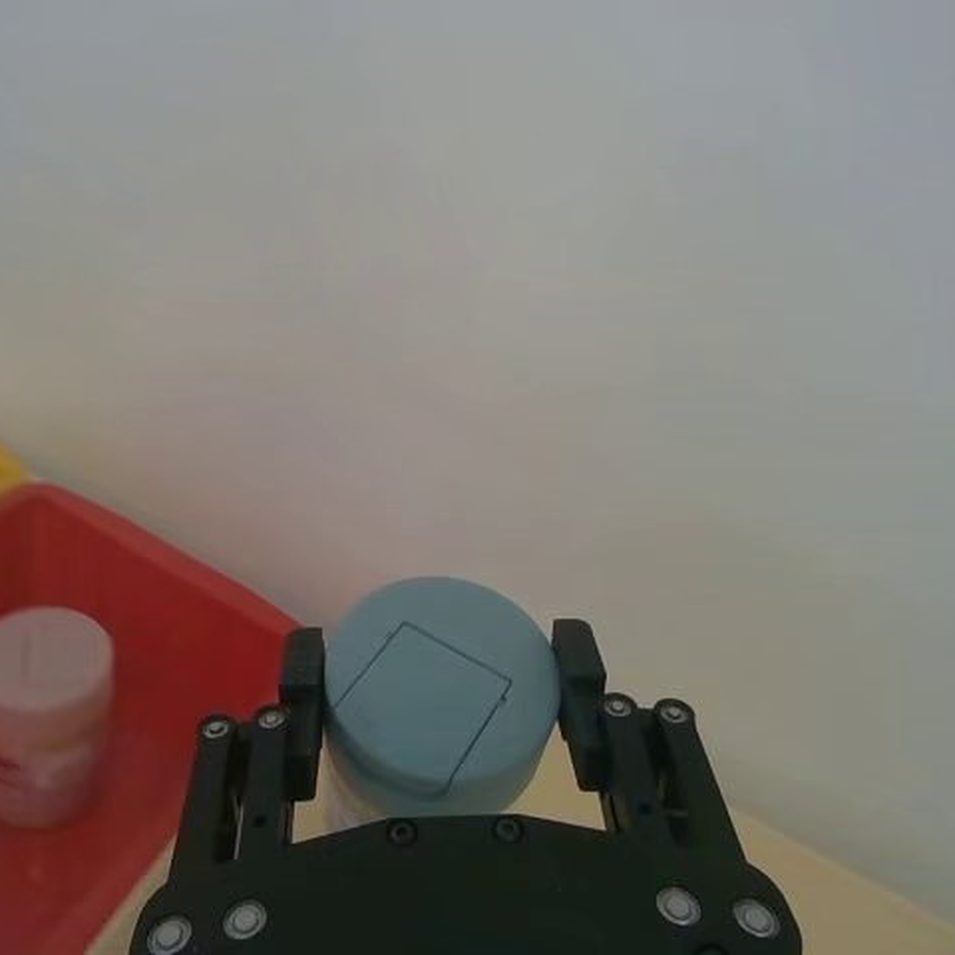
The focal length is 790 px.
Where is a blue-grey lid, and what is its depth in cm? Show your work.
Pixel: (432, 687)
Endpoints: (328, 706), (558, 688)
Apparent span = sqrt((558 - 328)^2 + (706 - 688)^2) = 231 px
True span ≈ 4.6 cm
Depth = focal length * true span / apparent span = 790 * 4.6 / 231 = 15.7 cm
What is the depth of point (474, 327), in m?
0.34
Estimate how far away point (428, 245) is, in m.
0.34
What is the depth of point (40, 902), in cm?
29.8
